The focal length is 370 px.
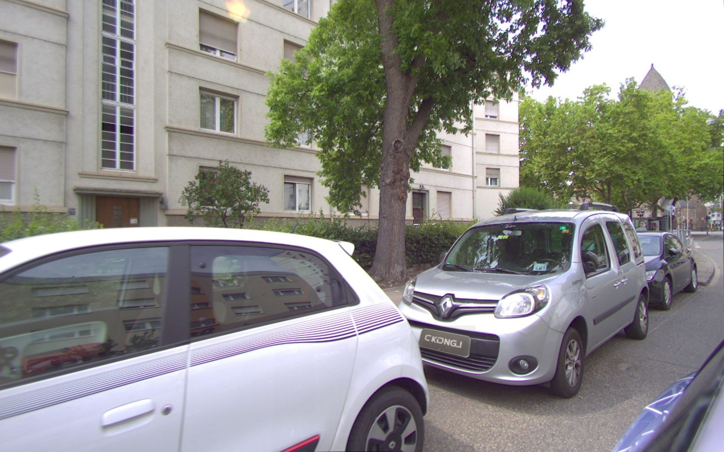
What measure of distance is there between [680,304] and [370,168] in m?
8.11

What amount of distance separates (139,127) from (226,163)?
3.65 metres

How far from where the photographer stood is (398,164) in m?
9.11

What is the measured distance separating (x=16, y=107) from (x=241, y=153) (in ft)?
22.7

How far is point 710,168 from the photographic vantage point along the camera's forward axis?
144ft

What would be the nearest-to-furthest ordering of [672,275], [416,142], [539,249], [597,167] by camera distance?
[539,249] → [672,275] → [416,142] → [597,167]

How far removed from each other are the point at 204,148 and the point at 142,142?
208cm

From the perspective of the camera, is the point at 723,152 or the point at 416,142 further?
the point at 723,152

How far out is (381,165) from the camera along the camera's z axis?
9.50 metres

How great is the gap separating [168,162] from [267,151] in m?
4.03

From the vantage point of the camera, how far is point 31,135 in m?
11.3

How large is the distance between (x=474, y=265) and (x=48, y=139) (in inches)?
527

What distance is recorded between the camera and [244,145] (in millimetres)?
15627

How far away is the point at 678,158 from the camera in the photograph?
4272cm

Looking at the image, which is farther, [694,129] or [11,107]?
[694,129]

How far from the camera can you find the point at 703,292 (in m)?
8.27

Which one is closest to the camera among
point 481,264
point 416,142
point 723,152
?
point 481,264

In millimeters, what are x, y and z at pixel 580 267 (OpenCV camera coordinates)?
(2218, 441, 3715)

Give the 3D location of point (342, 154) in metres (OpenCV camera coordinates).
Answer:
(-0.42, -1.88, 10.95)

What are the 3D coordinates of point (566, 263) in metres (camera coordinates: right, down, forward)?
(2.04, 0.39, 3.65)

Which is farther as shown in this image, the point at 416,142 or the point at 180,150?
the point at 180,150

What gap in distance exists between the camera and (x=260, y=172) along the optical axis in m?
16.1

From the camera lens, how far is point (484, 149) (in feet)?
110
